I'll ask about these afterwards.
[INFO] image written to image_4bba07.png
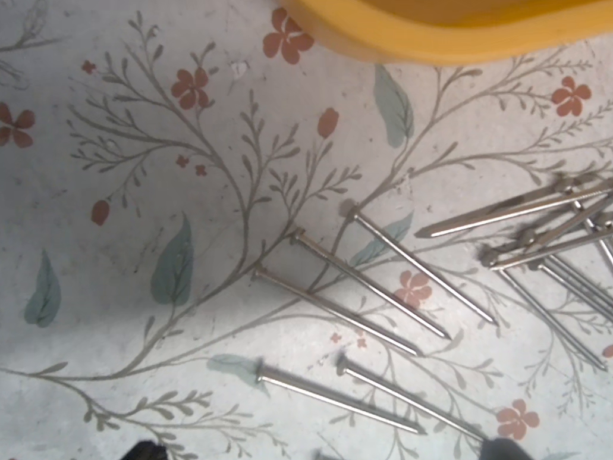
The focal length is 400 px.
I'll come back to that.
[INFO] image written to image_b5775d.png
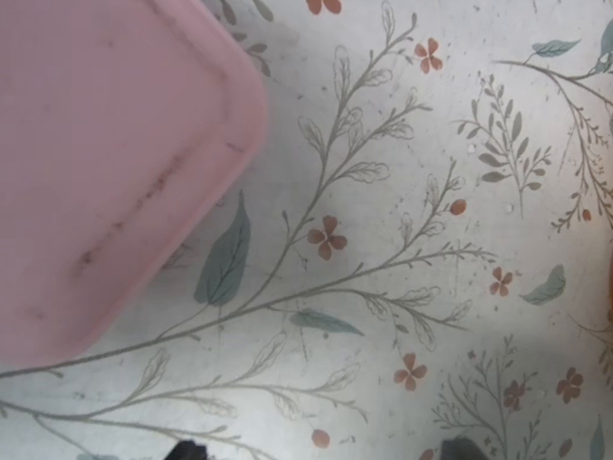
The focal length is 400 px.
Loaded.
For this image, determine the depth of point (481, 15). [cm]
~15.8cm
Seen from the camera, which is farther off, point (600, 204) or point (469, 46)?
point (600, 204)
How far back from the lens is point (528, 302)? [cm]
~17.6cm
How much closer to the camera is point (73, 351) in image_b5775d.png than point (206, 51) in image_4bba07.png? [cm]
3.8cm
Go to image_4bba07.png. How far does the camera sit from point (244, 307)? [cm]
~14.7cm
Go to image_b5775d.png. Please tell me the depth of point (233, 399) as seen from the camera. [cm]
~13.4cm
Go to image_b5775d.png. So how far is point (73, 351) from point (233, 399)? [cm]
~5.7cm
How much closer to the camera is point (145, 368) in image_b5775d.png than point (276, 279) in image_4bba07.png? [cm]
2.1cm
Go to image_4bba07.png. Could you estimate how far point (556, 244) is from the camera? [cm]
~15.1cm
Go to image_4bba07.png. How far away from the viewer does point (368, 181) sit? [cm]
~14.3cm
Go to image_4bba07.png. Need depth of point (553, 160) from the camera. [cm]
~14.6cm
